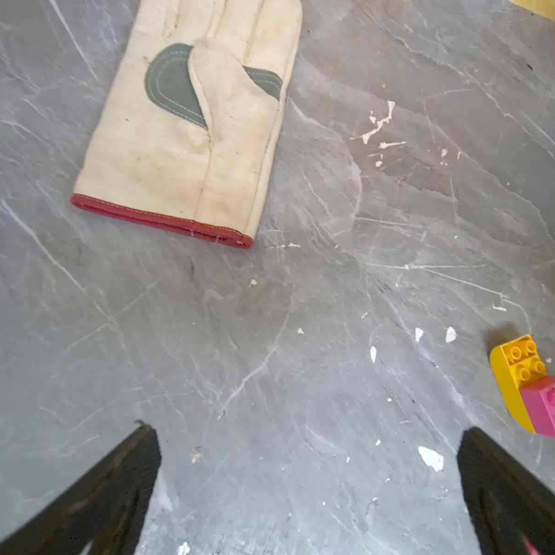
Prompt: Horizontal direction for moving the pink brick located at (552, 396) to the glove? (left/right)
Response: Left

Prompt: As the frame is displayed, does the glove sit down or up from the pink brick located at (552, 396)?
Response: Up

